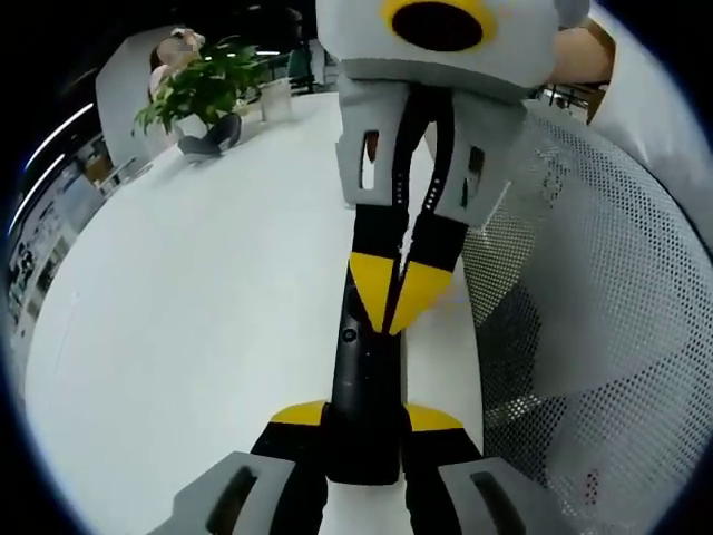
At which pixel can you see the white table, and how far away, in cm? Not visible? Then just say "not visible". [201, 290], 17.8 centimetres
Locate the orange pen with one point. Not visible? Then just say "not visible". not visible
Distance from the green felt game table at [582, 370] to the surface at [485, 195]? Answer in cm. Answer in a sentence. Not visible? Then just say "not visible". not visible
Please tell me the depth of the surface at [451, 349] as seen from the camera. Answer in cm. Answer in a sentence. The image puts the surface at [451, 349] at a depth of 15.1 centimetres.
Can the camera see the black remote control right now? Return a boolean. true
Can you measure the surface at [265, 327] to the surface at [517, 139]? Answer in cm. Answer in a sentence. The surface at [265, 327] and the surface at [517, 139] are 19.0 centimetres apart.
